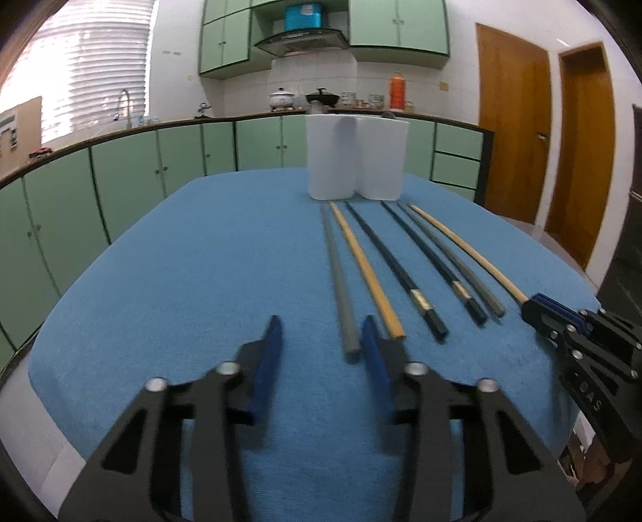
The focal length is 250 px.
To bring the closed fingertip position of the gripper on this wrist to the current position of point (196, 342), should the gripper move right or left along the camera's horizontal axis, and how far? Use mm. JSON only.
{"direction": "left", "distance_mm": 71}

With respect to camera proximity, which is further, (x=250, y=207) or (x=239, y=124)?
(x=239, y=124)

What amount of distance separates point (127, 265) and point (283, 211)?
0.645ft

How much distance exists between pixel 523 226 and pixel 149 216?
2.797 meters

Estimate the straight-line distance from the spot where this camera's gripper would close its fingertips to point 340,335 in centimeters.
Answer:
1.0

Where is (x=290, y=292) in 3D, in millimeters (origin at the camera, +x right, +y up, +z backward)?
(-21, -18, -163)

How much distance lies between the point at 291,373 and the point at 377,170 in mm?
309

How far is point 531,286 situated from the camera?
0.164m

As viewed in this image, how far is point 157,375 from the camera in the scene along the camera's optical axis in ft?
0.321

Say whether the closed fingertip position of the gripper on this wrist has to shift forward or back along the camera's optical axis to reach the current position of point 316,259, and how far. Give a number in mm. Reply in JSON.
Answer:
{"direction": "forward", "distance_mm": 69}

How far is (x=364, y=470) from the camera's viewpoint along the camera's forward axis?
0.222ft

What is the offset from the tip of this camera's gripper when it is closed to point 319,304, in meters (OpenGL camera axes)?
(-0.002, 0.010, -0.023)

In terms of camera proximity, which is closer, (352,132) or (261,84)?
(352,132)

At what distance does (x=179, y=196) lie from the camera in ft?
1.314

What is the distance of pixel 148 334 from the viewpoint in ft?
0.397

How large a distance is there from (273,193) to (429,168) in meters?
1.632

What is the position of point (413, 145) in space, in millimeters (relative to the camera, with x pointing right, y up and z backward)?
(658, 865, -1575)

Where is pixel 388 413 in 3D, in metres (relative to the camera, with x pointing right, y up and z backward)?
(0.021, -0.047, -0.066)

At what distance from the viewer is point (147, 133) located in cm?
104.7

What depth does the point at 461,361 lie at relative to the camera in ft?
0.361

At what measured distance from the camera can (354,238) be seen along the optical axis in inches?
8.79

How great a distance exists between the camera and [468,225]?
11.20 inches

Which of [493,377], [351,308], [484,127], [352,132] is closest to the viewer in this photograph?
[493,377]

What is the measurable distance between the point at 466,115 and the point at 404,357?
2.522 m

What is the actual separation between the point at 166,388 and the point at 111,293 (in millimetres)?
159

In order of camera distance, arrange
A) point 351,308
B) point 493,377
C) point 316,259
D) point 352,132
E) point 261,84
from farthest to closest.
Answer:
point 261,84 → point 352,132 → point 316,259 → point 351,308 → point 493,377
